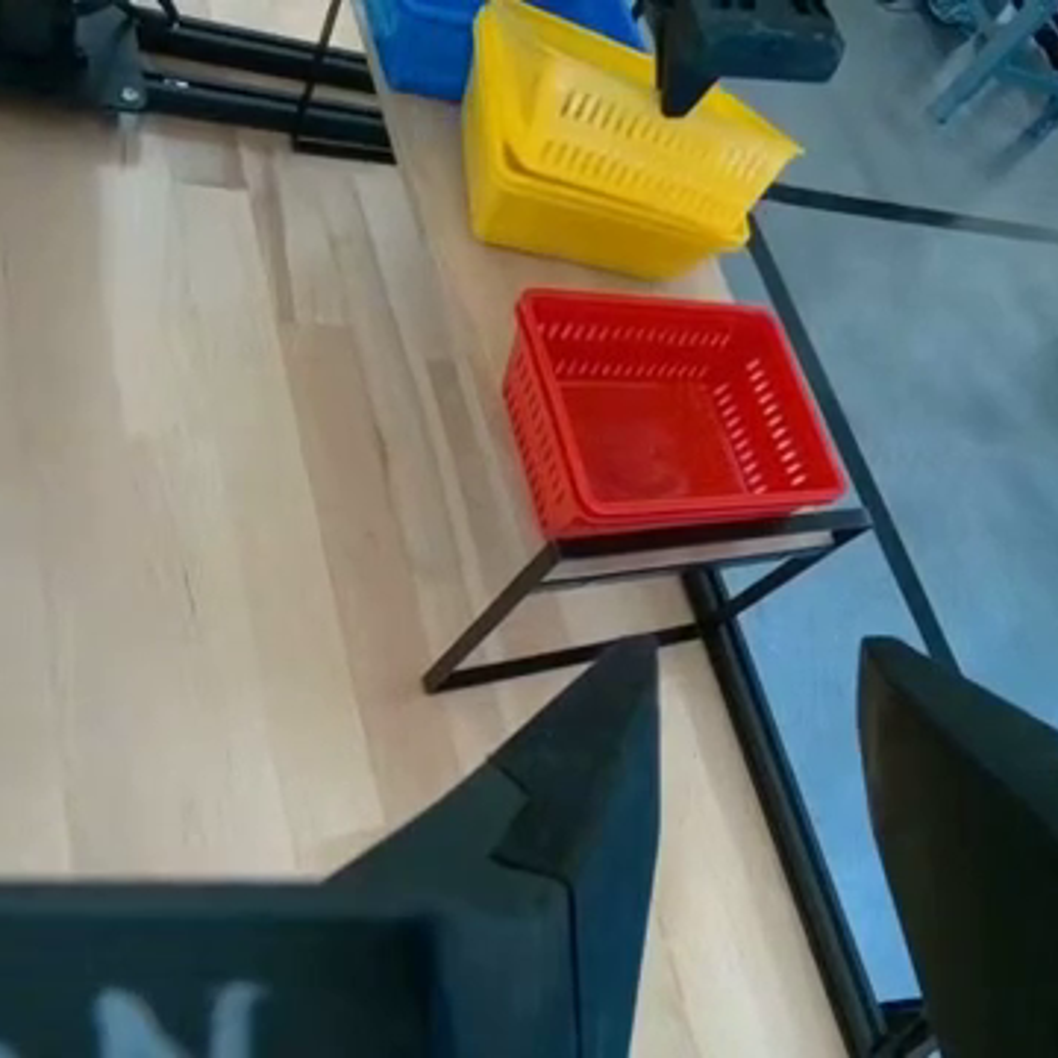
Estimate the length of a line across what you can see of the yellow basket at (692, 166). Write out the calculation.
Physical size: about 15.5 cm
Opposite edges: (503, 77), (766, 188)
Size in pixels = sqrt((766 - 503)^2 + (188 - 77)^2) = 285 px
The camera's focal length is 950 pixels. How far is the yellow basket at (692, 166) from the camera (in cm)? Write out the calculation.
Depth = focal length * physical size / size in pixels = 950 * 15.5 / 285 = 51.7 cm
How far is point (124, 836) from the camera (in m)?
0.435
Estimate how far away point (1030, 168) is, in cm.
341.1
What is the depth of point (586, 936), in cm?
6.3
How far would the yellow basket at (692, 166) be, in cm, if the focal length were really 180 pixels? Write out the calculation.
Depth = focal length * physical size / size in pixels = 180 * 15.5 / 285 = 9.8 cm
